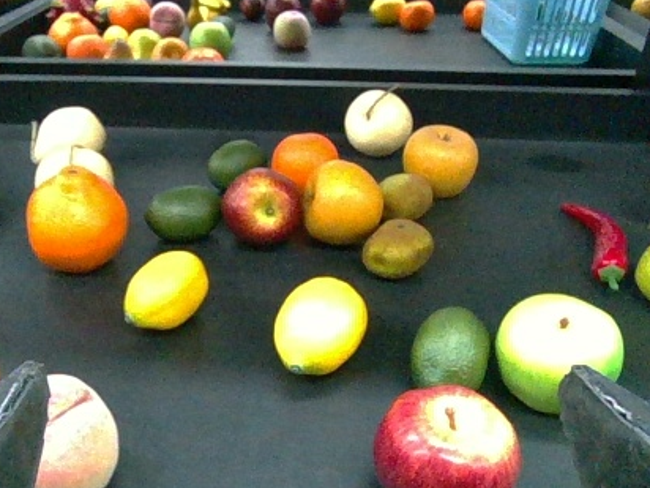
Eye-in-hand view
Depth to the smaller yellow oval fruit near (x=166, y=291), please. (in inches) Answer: 20.9 inches
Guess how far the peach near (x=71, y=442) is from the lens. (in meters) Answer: 0.359 meters
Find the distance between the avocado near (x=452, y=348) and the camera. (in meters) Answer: 0.458 meters
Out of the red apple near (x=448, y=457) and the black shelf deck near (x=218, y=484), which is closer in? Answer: The red apple
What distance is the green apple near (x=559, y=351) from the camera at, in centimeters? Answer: 43.2 centimeters
